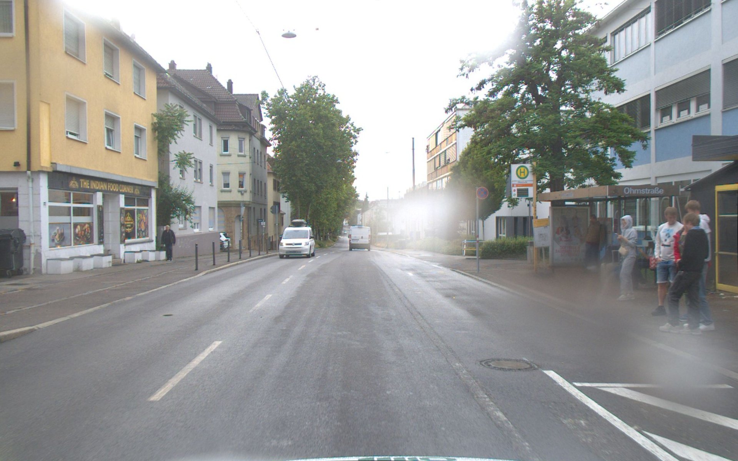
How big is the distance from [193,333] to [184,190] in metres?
29.9

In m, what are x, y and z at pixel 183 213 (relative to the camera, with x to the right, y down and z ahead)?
(-10.78, -0.70, 34.85)

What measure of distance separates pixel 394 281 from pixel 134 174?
50.7ft

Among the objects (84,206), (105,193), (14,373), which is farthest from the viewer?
(105,193)

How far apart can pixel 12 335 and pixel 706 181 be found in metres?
14.1

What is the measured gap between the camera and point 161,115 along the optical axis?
114 ft

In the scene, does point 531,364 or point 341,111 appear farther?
point 341,111

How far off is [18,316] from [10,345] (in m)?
2.59

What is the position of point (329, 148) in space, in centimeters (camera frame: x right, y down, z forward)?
(-446, -733, 6136)

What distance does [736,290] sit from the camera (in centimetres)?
1316

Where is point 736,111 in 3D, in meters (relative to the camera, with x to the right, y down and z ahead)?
(11.25, -3.40, 19.31)

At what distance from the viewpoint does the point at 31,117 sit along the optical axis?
19.7 metres

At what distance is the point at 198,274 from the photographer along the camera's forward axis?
69.7ft

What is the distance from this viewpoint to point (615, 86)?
890 inches

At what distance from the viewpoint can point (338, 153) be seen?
203ft

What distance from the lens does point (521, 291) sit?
15728 mm

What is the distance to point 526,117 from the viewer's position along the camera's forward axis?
68.1 feet

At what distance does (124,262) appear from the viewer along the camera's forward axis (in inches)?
1074

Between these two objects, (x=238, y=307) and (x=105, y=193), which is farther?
(x=105, y=193)

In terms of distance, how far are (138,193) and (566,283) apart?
20.7 metres

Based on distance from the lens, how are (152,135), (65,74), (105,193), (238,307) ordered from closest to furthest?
1. (238,307)
2. (65,74)
3. (105,193)
4. (152,135)

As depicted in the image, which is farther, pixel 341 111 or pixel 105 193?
pixel 341 111

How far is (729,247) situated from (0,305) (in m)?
16.4
